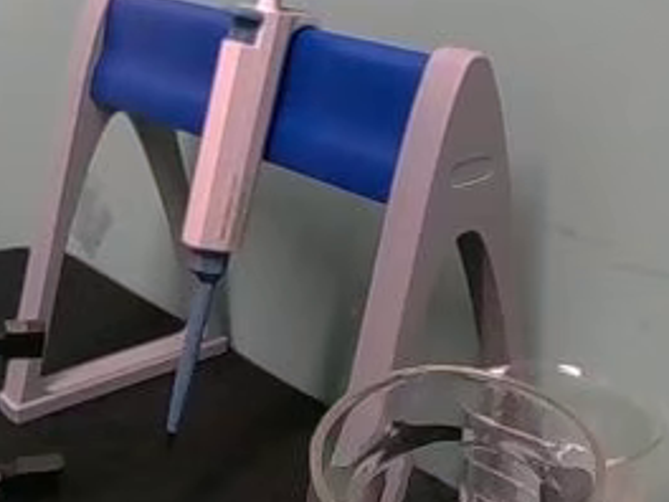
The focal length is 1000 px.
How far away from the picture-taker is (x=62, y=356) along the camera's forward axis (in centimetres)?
73.4

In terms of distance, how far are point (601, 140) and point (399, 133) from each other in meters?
0.11

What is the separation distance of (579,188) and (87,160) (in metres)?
0.30

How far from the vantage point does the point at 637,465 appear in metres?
0.42

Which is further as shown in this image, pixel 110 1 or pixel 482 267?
pixel 110 1

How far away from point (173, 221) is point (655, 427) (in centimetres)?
37.3

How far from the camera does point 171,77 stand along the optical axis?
55.2 cm

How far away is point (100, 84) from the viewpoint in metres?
0.60

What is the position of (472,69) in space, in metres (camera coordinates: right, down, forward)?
(0.058, -0.076, 0.409)

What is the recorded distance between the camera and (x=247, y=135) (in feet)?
1.56

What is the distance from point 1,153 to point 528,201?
0.65 metres

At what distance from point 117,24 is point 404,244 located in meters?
0.27

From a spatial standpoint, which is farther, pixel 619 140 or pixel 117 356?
pixel 117 356

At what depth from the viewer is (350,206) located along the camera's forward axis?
62.1 centimetres

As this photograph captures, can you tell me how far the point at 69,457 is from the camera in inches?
23.95

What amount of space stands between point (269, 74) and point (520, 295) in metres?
0.18

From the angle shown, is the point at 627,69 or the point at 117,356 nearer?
the point at 627,69

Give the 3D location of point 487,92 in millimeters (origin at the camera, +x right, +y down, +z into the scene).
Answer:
(66, -68, 420)

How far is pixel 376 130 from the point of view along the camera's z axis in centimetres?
44.5

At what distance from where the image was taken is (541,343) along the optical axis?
52.9 cm

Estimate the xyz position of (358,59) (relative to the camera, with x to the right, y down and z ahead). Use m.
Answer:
(0.011, -0.088, 0.454)
